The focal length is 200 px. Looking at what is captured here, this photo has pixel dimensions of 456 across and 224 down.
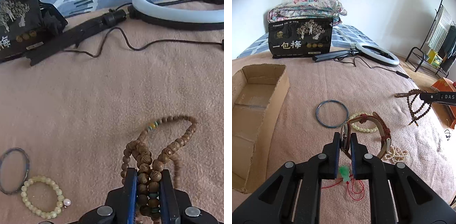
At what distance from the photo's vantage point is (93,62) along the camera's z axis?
31.5 centimetres

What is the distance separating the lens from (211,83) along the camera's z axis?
231 mm

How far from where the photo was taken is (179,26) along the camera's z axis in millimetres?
300

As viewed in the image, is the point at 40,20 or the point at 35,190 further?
the point at 40,20

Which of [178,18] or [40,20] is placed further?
[40,20]

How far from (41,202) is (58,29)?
0.315 m

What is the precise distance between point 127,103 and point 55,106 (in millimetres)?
110

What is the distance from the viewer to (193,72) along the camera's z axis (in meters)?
0.248

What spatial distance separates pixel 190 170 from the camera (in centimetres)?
18.1

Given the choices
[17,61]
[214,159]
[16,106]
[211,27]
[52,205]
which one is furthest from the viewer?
[17,61]

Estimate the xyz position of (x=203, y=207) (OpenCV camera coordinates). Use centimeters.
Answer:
(8.5, 9.2, 15.7)

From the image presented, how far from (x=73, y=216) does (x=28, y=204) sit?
6.7cm

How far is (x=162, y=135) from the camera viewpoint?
0.211 meters

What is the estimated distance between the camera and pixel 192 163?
18.4 centimetres

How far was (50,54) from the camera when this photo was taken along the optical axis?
36.2 cm

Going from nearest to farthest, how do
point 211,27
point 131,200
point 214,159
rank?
point 131,200, point 214,159, point 211,27

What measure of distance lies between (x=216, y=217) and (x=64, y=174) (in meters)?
0.174

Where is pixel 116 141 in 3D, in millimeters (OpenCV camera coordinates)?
(4, 34, 223)

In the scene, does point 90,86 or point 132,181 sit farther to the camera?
point 90,86

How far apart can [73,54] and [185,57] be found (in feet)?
0.643

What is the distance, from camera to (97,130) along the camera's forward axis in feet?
0.787

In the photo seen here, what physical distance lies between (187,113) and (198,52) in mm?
114

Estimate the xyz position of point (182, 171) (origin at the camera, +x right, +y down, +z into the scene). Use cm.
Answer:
(7.0, 6.1, 18.3)
